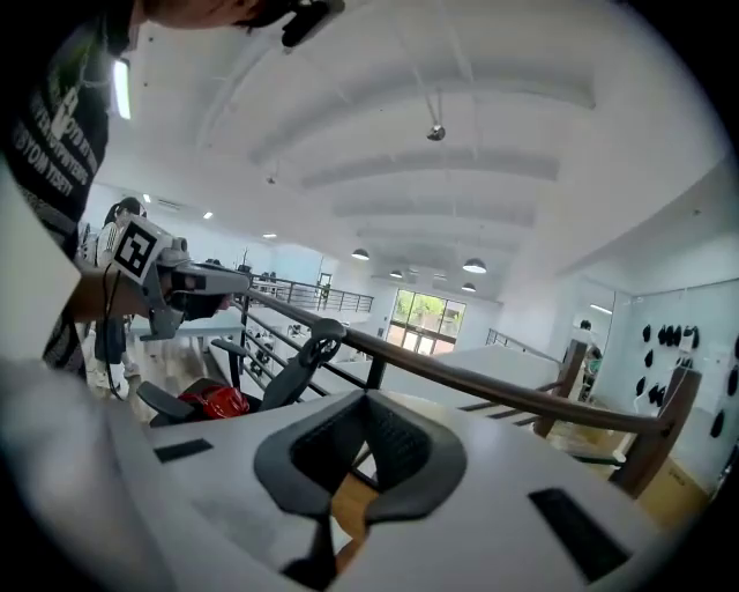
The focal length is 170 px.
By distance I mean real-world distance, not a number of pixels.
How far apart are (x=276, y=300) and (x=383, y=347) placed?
841mm

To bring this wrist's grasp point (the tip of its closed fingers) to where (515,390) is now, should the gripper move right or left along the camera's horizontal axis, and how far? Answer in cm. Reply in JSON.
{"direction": "right", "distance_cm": 51.7}

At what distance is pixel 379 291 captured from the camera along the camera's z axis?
21.264ft

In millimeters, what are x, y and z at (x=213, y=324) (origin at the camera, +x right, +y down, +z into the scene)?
(-1105, 165, 992)

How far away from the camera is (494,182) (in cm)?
236.4

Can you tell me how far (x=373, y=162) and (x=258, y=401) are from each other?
3901mm

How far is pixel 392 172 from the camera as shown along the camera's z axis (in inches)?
113.01

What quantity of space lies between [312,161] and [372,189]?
1.47 meters

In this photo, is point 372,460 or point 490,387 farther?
point 490,387

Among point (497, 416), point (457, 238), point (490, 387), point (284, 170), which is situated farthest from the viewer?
point (457, 238)

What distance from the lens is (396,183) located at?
3.28 metres

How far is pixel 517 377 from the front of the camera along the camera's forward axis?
1496mm

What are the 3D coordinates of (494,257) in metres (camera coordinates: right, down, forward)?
(3.850, -1.341, 4.599)

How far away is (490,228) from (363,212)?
3.38 m

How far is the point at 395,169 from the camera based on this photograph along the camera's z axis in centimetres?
281.9

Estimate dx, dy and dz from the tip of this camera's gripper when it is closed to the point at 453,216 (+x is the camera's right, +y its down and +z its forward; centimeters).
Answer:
(205.7, -210.5, 367.1)

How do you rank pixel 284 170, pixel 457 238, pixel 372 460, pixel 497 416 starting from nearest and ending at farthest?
1. pixel 372 460
2. pixel 497 416
3. pixel 284 170
4. pixel 457 238

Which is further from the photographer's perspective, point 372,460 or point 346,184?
point 346,184

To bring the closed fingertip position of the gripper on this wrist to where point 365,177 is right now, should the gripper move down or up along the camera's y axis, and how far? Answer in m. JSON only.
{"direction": "up", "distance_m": 2.596}

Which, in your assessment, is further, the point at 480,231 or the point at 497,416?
the point at 480,231

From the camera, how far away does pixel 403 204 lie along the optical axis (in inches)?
157.29

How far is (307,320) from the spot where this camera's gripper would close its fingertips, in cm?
91.3

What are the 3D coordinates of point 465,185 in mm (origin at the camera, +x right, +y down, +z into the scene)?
(1859, -2216, 2746)

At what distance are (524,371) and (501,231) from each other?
367.1 cm

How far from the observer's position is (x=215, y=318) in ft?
3.58

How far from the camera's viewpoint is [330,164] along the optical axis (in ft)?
10.11

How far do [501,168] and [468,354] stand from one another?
288.0 centimetres
